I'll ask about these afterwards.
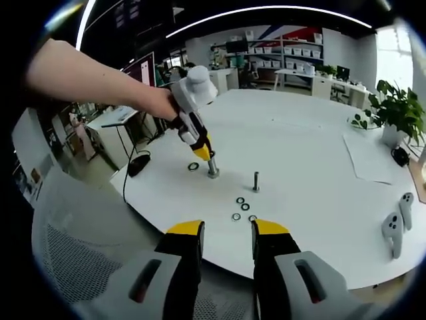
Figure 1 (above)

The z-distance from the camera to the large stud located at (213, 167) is 0.36 metres.
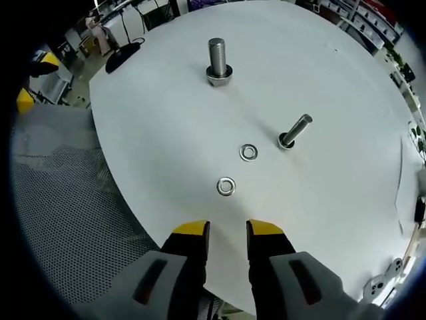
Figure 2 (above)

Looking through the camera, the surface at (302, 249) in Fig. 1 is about 0.20 metres away.
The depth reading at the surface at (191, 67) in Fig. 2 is 0.19 metres.
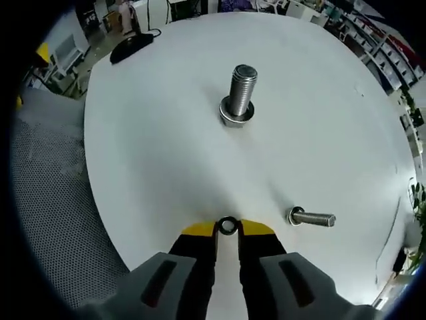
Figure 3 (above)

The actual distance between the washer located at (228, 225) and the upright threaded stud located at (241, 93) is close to 0.12 metres.
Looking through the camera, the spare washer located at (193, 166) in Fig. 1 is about 0.43 metres away.
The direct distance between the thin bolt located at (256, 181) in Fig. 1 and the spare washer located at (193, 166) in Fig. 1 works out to 0.21 metres.
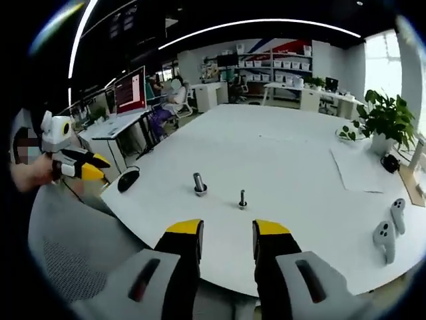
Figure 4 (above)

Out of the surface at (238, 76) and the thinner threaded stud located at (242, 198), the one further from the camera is the surface at (238, 76).
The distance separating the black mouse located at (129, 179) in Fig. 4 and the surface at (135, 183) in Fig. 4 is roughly 0.03 metres.
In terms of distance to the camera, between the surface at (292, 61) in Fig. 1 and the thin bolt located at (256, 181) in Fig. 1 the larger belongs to the surface at (292, 61) in Fig. 1.
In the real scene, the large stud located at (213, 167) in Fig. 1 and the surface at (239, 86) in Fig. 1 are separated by 4.14 metres, point to point.
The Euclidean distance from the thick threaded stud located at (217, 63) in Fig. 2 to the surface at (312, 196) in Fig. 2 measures 0.19 metres.
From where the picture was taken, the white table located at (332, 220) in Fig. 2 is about 0.13 metres away.
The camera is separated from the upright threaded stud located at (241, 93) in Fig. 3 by 0.10 metres.
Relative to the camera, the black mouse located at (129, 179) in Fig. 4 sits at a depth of 0.44 metres.
